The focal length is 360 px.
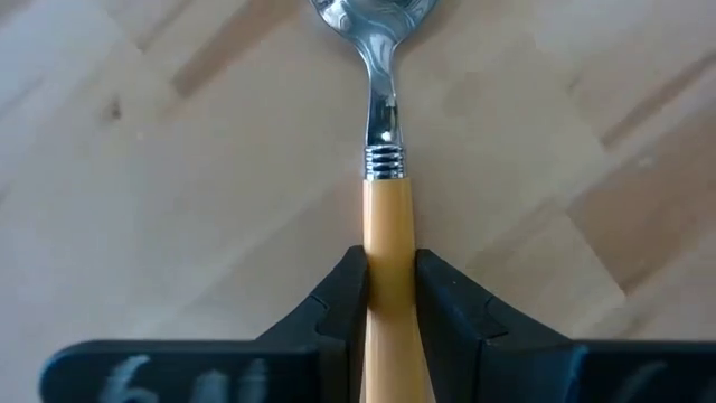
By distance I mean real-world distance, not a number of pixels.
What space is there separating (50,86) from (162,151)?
0.101 ft

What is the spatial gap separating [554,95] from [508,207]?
3.4 cm

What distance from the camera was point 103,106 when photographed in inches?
3.65

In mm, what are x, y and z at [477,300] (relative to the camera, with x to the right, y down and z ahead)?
(24, 19, 73)

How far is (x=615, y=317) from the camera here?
11.6 centimetres

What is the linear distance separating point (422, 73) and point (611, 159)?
6.3 centimetres

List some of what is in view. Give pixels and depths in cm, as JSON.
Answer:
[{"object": "spoon", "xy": [387, 168], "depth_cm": 9.6}]

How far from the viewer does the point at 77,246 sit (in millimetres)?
98

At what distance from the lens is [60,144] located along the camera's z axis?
0.09m

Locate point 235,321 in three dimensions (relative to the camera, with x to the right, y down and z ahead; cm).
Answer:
(-3.6, 3.4, 10.5)

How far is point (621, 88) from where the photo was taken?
4.11 inches

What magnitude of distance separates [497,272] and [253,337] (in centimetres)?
7.5

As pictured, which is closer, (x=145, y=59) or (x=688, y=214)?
(x=145, y=59)

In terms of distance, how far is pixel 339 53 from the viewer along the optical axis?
9.5 centimetres

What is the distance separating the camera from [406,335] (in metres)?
0.10

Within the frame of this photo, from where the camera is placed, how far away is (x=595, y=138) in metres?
0.11
